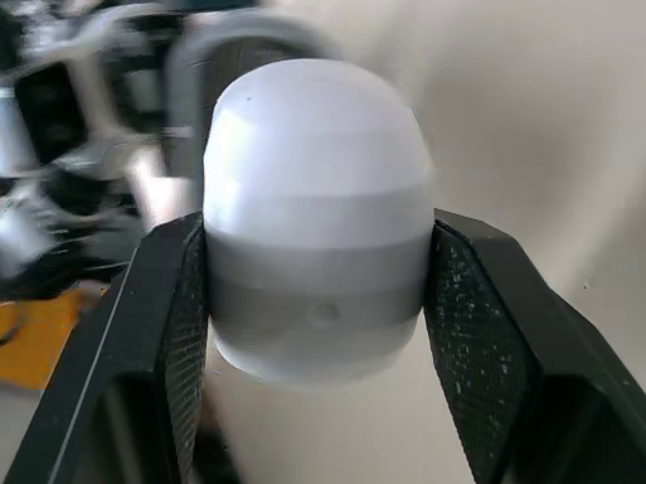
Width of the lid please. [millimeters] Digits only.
40
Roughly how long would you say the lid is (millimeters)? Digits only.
59
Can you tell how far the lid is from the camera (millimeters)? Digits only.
77
